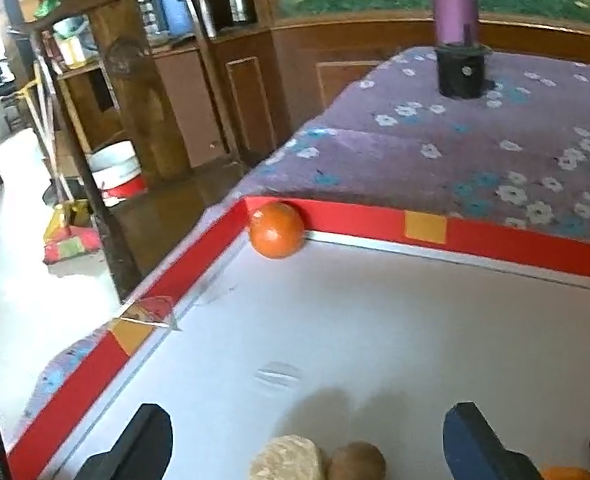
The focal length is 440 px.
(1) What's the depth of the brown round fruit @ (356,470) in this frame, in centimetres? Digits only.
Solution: 13.6
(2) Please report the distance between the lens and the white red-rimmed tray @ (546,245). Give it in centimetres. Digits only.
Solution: 21.8
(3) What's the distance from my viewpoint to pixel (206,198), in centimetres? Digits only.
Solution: 94.8
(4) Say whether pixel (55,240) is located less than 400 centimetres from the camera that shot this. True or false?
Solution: True.
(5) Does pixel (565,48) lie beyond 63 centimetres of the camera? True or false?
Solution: True.
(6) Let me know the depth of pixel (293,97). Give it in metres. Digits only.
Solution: 1.474
